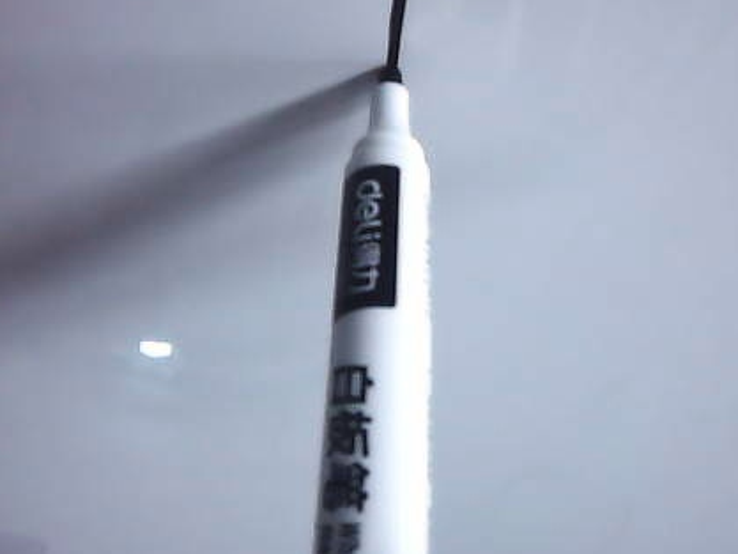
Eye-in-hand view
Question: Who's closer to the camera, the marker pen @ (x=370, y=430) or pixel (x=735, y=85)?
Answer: the marker pen @ (x=370, y=430)

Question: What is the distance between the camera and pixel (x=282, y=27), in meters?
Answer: Looks like 0.153 m.

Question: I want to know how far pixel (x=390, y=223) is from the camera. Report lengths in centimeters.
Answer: The depth is 11.7 cm.

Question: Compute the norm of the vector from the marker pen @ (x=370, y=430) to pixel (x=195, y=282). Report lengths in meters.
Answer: roughly 0.122 m

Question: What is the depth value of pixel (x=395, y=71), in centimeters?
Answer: About 15.1 cm.

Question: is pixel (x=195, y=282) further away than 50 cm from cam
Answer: No.

